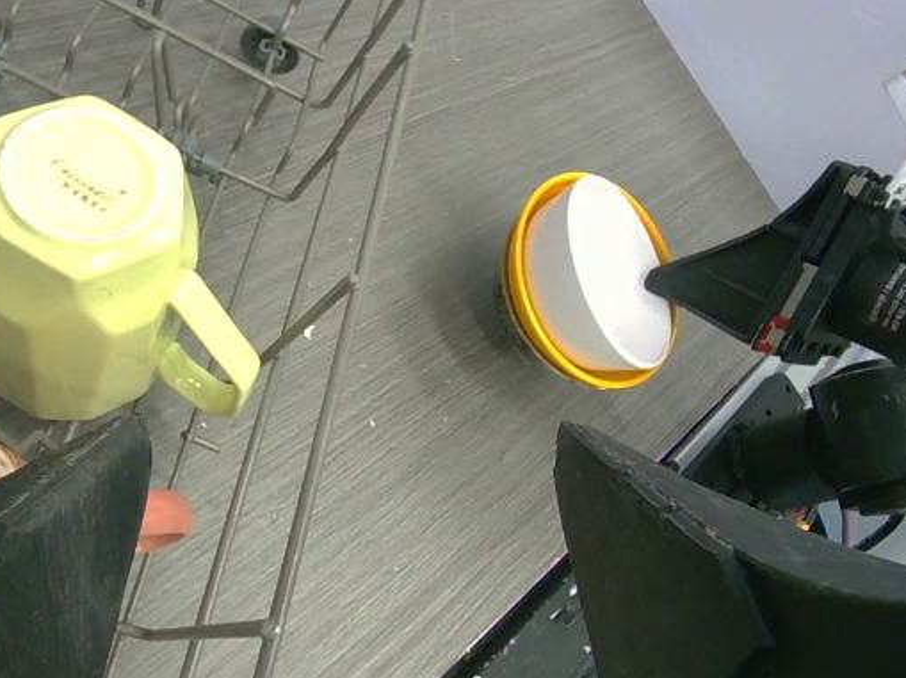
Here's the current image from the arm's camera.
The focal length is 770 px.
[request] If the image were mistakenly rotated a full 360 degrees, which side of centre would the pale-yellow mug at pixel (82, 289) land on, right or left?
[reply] Left
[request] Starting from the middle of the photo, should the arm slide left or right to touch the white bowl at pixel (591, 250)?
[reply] Right
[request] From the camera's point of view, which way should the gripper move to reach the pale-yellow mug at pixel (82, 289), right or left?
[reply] Left
